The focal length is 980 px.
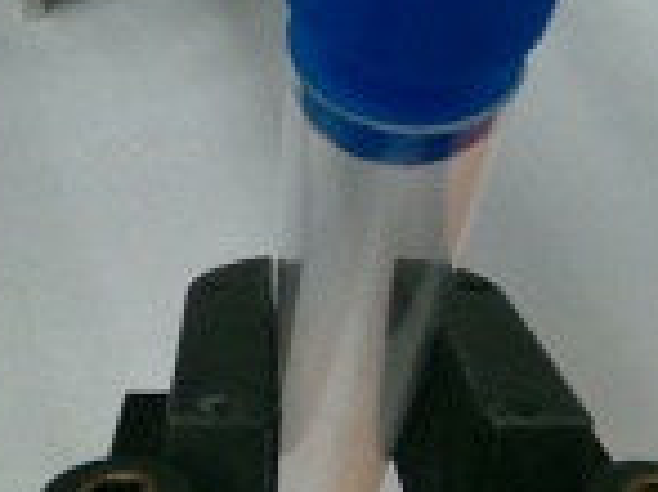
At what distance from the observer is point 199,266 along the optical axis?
9.81 inches

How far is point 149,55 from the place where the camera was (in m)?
0.280

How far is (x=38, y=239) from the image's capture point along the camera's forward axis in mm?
251

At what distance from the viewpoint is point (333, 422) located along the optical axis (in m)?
0.081

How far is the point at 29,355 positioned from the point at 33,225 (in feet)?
0.122

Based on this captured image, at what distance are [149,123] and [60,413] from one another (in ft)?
0.283

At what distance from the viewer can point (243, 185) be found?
26.1 centimetres

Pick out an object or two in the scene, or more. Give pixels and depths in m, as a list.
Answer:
- blue-capped tube (400, 149): 0.052 m

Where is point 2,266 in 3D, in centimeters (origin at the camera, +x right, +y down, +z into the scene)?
(-8.6, 0.5, 24.7)

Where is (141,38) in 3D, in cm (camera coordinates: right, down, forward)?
(-5.6, -6.1, 28.3)

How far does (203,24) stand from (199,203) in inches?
2.40

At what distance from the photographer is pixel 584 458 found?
2.87 inches

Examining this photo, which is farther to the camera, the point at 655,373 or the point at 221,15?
the point at 221,15

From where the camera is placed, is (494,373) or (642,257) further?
(642,257)

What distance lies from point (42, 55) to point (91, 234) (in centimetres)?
6.3

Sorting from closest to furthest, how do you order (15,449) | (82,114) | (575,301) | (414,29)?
(414,29) → (15,449) → (575,301) → (82,114)

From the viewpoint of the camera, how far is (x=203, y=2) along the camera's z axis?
29.0cm

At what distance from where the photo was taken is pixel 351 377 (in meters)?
0.074
